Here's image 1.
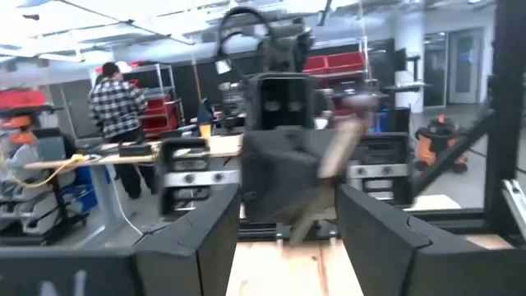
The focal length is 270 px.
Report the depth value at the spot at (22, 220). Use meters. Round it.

Depth: 2.3 m.

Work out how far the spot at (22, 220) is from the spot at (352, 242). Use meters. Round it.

3.2 m or so.

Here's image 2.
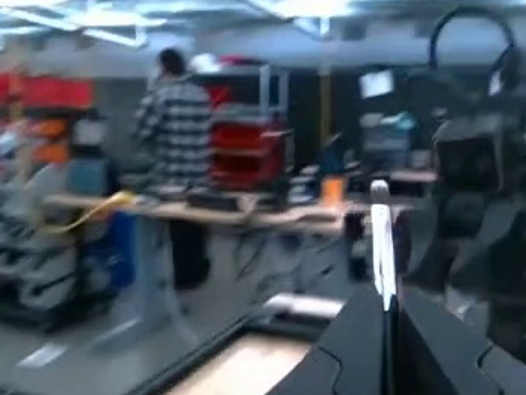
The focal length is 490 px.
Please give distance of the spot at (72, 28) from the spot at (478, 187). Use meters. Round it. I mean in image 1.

It comes to 6.2 m.

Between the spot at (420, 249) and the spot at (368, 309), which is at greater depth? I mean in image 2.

I think the spot at (420, 249).

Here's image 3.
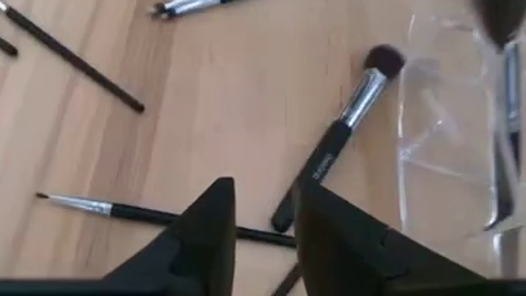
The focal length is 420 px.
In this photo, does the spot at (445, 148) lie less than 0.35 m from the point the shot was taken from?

Yep

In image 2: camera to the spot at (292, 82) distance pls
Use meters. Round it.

4.9 m.

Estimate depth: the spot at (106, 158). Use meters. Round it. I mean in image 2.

Somewhere near 2.7 m.

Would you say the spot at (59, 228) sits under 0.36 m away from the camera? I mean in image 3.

Yep

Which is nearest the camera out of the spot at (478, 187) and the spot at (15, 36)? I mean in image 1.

The closer one is the spot at (478, 187).

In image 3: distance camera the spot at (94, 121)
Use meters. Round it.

Around 0.2 m.

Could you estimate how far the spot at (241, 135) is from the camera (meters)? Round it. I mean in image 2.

Its depth is about 5.0 m.

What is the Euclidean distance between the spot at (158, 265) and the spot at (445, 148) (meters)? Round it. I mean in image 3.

I get 0.2 m.

